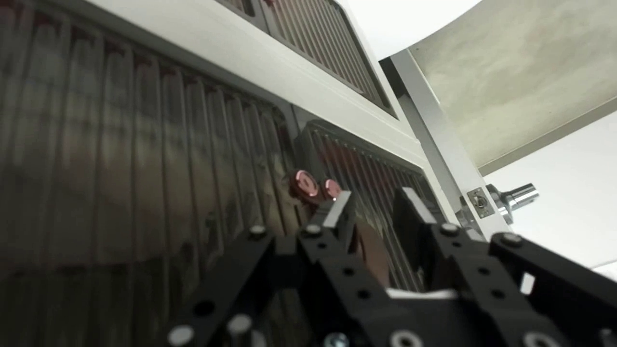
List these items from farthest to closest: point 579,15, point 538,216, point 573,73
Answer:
1. point 538,216
2. point 573,73
3. point 579,15

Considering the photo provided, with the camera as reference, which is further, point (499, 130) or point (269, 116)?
point (499, 130)

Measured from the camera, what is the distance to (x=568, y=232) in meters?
2.734

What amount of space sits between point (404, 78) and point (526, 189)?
369 mm

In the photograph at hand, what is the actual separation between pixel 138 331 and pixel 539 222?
337.0 centimetres

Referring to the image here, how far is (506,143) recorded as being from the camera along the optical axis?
290.1 centimetres

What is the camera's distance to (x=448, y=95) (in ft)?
7.080

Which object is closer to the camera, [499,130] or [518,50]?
[518,50]

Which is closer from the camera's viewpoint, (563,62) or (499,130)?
(563,62)

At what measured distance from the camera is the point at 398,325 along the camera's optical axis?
0.076 metres

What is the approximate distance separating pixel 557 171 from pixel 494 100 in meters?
1.056

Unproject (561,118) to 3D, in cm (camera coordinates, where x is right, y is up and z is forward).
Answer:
(197.9, 43.1, 276.7)

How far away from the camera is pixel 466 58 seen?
1.903 m

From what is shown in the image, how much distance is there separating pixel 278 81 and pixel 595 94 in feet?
10.368

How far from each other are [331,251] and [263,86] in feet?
0.498

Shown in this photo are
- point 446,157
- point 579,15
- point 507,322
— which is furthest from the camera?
point 579,15

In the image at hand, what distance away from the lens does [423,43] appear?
1.737 meters

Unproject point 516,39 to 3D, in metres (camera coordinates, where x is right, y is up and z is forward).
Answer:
(1.105, 0.715, 1.877)

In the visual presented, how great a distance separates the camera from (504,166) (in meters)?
3.092

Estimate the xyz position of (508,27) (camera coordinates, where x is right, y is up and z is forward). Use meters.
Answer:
(1.008, 0.740, 1.783)

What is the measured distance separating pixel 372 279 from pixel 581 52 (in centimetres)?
269.8

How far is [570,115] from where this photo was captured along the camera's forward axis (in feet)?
9.036

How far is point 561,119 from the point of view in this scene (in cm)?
278.2
